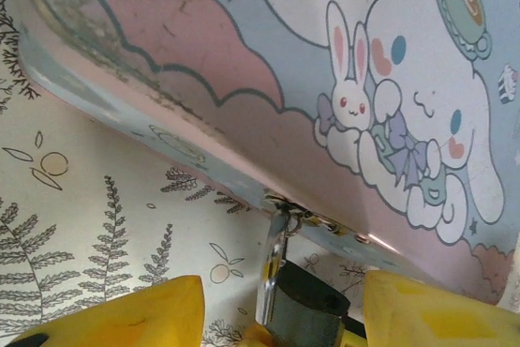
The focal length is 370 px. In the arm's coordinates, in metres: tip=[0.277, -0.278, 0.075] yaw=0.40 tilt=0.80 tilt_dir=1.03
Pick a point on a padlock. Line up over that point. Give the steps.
Padlock: pixel (311, 309)
Where the gripper would land: (185, 248)
Error right in the picture ≈ 0.021 m
Error up in the picture ≈ -0.013 m
Picture right, in the arm's axes = (cos(yaw), sin(yaw)) = (cos(0.40), sin(0.40)) = (0.921, 0.389)
Picture up, in the arm's axes = (-sin(yaw), cos(yaw)) = (-0.389, 0.921)
Move = error right · picture right + error up · picture up = 0.021 · (0.921, 0.389) + (-0.013) · (-0.389, 0.921) = (0.024, -0.004) m
Goal = tip + move = (0.277, -0.278) + (0.024, -0.004) = (0.301, -0.282) m
Distance to move = √(0.024² + (-0.004)²) = 0.024 m
Already lined up (within 0.02 m)? 0.024 ≥ 0.02, so no
